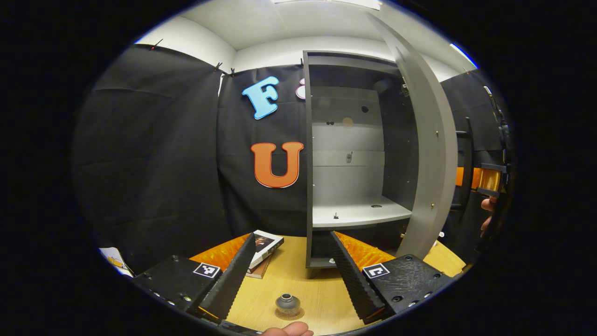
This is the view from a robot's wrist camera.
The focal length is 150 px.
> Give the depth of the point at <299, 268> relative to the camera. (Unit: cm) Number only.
52.7
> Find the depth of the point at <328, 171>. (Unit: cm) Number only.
63.0
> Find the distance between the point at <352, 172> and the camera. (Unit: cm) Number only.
61.9
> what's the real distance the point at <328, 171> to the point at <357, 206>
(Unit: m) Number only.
0.208
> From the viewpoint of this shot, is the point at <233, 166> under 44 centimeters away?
No.
